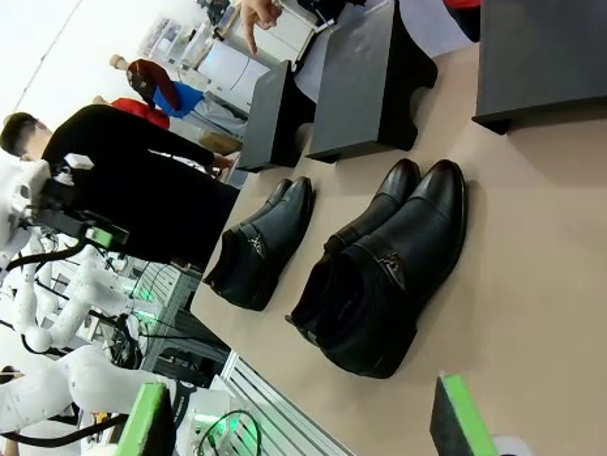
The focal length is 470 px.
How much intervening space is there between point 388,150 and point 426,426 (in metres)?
0.432

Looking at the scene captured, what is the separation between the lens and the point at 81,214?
83.5 centimetres

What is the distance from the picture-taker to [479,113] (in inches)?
19.07

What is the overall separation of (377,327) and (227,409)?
72.4 cm

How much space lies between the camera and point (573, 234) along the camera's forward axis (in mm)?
390

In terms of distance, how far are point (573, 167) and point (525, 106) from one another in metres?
0.078

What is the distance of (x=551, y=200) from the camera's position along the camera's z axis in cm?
43.0

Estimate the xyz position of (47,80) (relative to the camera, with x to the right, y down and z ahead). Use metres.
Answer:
(-2.898, -1.742, 4.697)

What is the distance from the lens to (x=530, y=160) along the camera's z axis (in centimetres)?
47.4

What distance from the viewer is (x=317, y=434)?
2.592ft

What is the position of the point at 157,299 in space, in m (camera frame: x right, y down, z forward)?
(-0.725, 0.351, 2.249)

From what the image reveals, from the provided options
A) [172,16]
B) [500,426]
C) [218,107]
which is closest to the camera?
[500,426]

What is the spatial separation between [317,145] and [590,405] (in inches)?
24.15

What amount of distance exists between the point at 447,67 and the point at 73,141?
3.447 ft

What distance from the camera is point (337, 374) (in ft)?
1.956

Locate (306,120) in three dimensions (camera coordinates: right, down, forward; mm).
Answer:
(7, -248, 1078)

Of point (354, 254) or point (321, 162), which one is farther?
point (321, 162)

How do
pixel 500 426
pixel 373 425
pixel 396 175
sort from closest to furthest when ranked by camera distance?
1. pixel 500 426
2. pixel 373 425
3. pixel 396 175

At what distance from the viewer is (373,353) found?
1.598ft

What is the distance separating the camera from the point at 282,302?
2.672ft

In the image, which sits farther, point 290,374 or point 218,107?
point 218,107

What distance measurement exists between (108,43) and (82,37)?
0.332 m

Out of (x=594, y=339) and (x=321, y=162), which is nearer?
(x=594, y=339)
